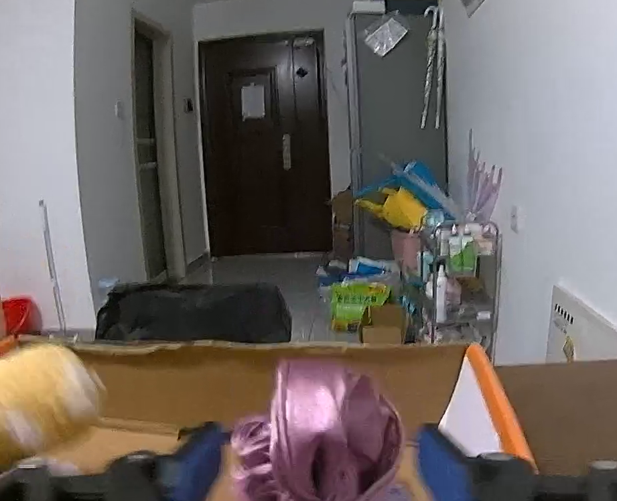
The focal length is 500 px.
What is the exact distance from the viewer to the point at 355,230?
2.934 metres

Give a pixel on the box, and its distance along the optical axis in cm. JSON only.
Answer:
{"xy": [200, 382], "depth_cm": 31.2}

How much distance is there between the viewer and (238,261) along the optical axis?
15.429 feet

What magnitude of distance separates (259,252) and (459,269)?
3.262 metres

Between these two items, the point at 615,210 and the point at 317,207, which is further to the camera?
the point at 317,207

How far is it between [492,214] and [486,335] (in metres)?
0.485

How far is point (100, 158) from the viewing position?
2.754 m

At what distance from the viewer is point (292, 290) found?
3591 millimetres

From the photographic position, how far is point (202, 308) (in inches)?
44.62

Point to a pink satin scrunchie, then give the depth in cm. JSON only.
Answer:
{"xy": [321, 449], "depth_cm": 12.2}

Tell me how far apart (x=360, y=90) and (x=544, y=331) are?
1871 millimetres

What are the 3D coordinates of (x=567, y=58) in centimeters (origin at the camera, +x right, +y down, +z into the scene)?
(65.2, -51.5, 109.5)

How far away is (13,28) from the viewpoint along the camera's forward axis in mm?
2329

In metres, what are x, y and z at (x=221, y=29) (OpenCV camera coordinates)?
(-0.830, -2.138, 4.405)

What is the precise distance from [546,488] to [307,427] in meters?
0.065

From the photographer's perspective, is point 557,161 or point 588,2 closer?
point 588,2

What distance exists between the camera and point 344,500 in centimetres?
11.6

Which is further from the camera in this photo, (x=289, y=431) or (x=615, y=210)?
(x=615, y=210)

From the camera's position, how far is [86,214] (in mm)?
2580
